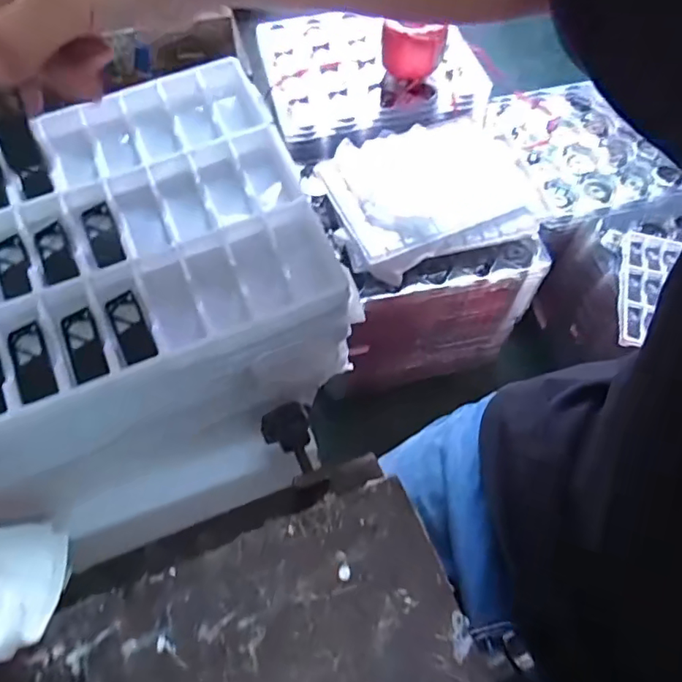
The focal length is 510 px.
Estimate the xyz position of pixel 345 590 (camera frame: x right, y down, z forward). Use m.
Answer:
(0.002, 0.139, 0.281)

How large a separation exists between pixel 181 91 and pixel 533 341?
967mm

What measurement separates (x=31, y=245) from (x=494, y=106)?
100.1 cm

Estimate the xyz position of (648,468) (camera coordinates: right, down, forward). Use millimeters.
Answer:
(257, 108, 443)

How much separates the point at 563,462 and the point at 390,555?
0.23 m

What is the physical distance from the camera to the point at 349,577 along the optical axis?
0.933 feet

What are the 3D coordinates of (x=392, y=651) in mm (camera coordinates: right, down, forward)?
(27, 166, 270)

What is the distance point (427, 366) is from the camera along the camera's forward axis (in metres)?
1.08

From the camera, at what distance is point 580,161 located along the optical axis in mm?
1022

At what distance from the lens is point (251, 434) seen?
0.39m

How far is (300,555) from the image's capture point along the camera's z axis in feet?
0.94

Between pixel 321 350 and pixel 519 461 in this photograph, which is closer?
pixel 321 350

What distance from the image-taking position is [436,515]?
48.2cm

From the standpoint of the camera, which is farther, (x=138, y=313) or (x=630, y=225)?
(x=630, y=225)

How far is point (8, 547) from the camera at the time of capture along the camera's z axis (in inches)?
11.48

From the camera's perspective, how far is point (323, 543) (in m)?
0.29

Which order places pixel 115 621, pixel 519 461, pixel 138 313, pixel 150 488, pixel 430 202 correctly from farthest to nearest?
1. pixel 430 202
2. pixel 519 461
3. pixel 150 488
4. pixel 138 313
5. pixel 115 621

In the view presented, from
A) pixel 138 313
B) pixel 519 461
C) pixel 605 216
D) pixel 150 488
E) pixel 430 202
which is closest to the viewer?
pixel 138 313

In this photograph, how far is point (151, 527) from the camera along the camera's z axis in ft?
1.19

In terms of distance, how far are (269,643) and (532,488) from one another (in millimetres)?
273

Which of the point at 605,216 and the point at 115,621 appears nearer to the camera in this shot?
the point at 115,621

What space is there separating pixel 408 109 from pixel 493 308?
0.39m

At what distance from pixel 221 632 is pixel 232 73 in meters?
0.38
